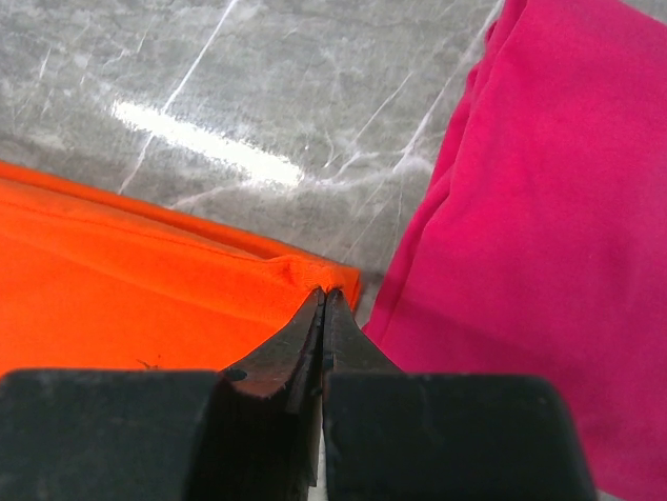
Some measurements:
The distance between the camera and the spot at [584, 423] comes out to 170 mm.
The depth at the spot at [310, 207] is 214 mm.
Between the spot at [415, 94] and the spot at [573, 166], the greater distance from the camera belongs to the spot at [415, 94].
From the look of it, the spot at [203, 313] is 218 mm from the camera.
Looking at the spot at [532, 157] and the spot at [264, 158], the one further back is the spot at [264, 158].
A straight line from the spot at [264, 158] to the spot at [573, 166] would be 144 mm long.
